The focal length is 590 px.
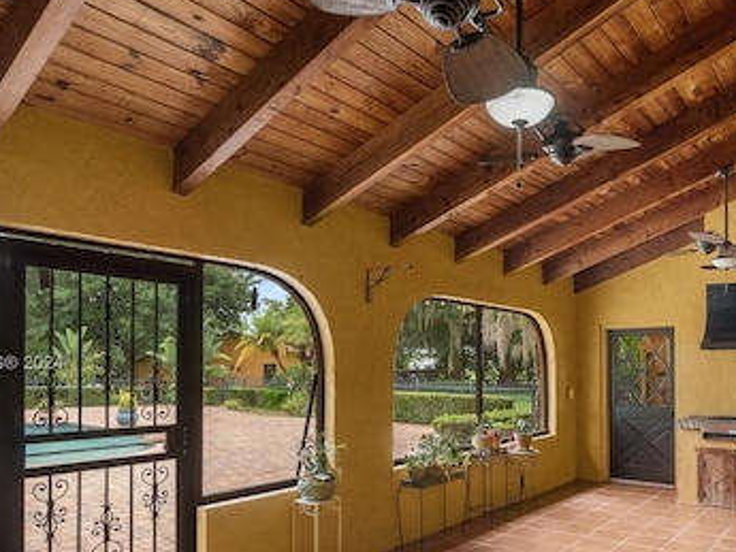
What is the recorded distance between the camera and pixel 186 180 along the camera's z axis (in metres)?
3.70

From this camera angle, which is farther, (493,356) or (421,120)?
(493,356)

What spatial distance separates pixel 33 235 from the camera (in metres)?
3.41

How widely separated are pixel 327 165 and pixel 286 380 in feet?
13.7

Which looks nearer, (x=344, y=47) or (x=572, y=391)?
(x=344, y=47)

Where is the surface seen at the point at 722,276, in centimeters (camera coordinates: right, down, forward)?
(387, -2, 594)

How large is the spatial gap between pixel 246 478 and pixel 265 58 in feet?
9.93

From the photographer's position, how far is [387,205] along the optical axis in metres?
4.94

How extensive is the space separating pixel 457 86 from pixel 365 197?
2591 mm

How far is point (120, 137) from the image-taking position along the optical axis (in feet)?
11.9

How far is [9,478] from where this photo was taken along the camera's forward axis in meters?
3.13

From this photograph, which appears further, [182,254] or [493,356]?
[493,356]

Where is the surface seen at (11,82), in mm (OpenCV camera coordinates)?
(-1389, -745, 2852)

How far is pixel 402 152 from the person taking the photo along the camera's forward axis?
3.72 meters

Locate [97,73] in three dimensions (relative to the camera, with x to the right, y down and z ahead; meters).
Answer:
(-1.20, -0.90, 3.21)

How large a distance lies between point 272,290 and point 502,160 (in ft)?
7.28

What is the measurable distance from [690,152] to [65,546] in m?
5.40

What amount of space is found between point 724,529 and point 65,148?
18.6 ft

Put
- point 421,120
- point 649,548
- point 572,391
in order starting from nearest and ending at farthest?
point 421,120 < point 649,548 < point 572,391

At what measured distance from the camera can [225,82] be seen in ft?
11.0

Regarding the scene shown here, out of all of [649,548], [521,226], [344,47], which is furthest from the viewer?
[521,226]

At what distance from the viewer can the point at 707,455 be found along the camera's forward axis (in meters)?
5.59

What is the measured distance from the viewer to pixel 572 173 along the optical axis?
4.96 meters
